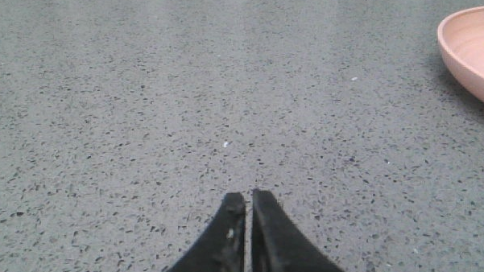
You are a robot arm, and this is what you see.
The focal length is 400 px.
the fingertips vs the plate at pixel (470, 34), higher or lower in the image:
lower
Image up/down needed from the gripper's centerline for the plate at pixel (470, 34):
up
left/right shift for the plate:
right: 18.4 centimeters
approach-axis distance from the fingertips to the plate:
22.8 centimeters
